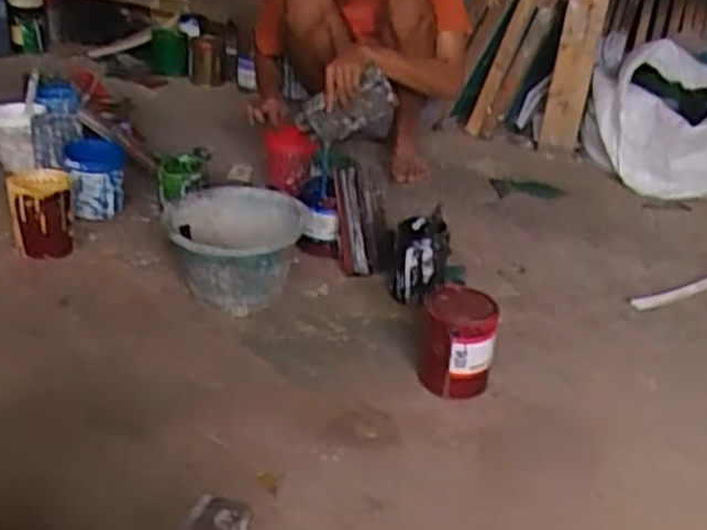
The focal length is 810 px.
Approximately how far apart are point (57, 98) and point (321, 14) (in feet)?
1.865

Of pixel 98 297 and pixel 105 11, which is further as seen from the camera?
pixel 105 11

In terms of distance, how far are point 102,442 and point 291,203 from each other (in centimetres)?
50.5

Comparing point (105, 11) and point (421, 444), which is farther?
point (105, 11)

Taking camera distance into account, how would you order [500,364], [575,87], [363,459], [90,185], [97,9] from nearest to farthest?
[363,459]
[500,364]
[90,185]
[575,87]
[97,9]

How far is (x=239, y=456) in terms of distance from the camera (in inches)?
42.18

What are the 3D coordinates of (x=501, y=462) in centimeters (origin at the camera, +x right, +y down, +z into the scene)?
(20.1, 26.8, 108.9)

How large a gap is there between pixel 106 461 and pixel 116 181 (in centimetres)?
66.6

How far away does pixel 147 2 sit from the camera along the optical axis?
7.611 feet

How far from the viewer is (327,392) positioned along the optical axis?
1219 millimetres

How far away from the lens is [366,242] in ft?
4.946

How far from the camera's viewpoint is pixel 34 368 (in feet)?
4.008

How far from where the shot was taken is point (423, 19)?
1.642 metres

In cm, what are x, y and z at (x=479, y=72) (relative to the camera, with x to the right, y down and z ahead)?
(31.8, -48.4, 202.2)

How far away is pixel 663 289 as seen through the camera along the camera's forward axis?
1510mm

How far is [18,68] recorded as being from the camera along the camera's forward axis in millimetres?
1890

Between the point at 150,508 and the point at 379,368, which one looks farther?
the point at 379,368

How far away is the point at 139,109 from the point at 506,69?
915 millimetres

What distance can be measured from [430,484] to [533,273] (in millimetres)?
604

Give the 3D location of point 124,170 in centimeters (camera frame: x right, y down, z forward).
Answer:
(-45.3, -18.6, 162.5)

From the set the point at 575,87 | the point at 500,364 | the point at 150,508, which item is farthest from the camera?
the point at 575,87

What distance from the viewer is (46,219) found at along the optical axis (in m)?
1.377

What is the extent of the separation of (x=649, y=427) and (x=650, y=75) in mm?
1184
